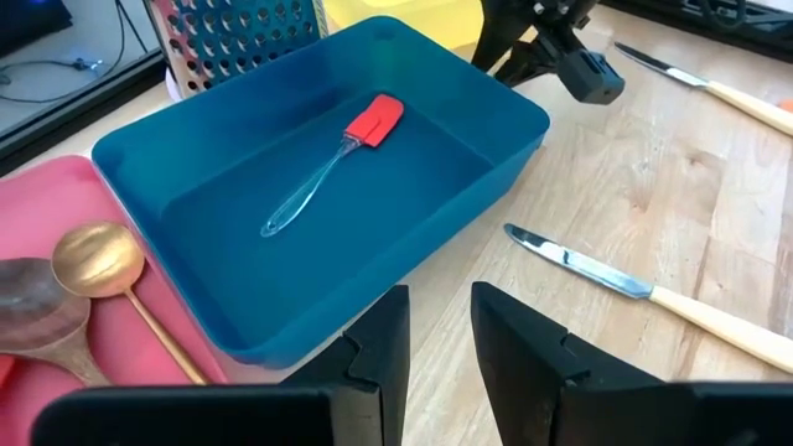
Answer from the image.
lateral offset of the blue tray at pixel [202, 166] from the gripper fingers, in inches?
left by 6.6in

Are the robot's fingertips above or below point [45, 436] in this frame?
above

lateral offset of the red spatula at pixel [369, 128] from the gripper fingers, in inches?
left by 1.4in

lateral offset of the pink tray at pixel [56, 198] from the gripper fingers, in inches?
left by 8.9in

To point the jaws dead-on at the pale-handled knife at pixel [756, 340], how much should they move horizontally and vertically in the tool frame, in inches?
right by 8.5in and down by 3.8in

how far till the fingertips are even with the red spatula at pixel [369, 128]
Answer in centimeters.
approx. 25.5cm

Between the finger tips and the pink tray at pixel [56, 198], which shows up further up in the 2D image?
the pink tray at pixel [56, 198]

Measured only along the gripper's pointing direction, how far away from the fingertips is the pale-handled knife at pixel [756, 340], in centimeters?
approx. 11.6cm

